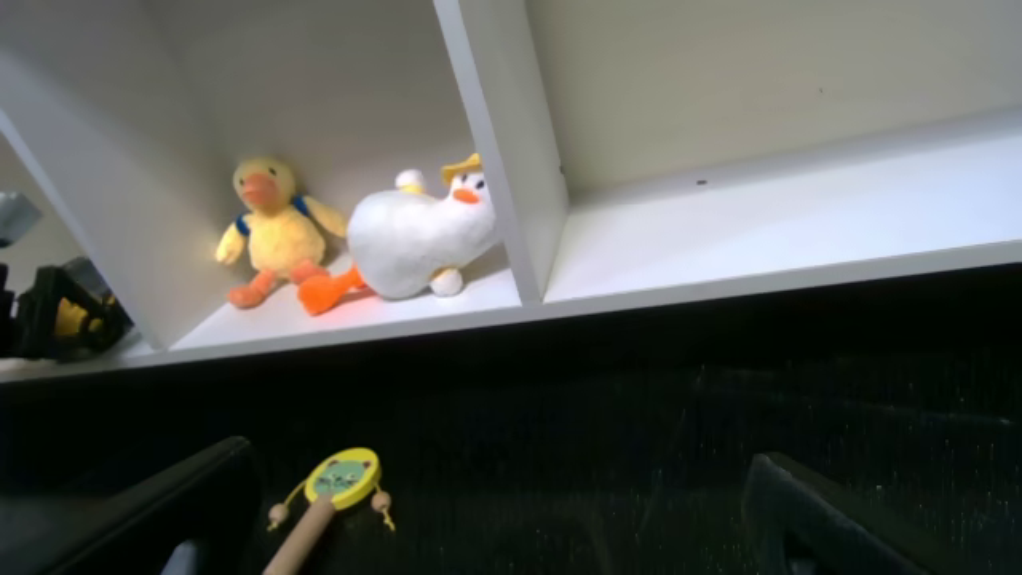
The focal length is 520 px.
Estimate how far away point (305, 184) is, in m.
0.42
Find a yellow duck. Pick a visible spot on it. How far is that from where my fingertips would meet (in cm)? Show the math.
Where the fingertips would meet: at (513, 448), depth ≈ 9.8 cm
Yellow duck: at (281, 233), depth ≈ 39.3 cm
Ahead = object depth − fingertip depth = 39.3 − 9.8 = 29.5 cm
Right of the fingertips ≈ -17.4 cm
Down from the fingertips ≈ -7.4 cm
Distance = √(ahead² + right² + down²) = √(29.5² + (-17.4)² + (-7.4)²) = 35.0 cm
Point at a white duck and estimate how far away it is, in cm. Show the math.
Position in the image: (420, 233)
Edges: (381, 192), (406, 296)
Apparent size = √((406 − 381)² + (296 − 192)²) = 107 px
True size ≈ 6.6 cm
Depth = focal length × true size ÷ apparent size = 520 × 6.6 ÷ 107 = 32.1 cm
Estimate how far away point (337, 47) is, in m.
0.37
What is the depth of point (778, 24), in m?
0.32
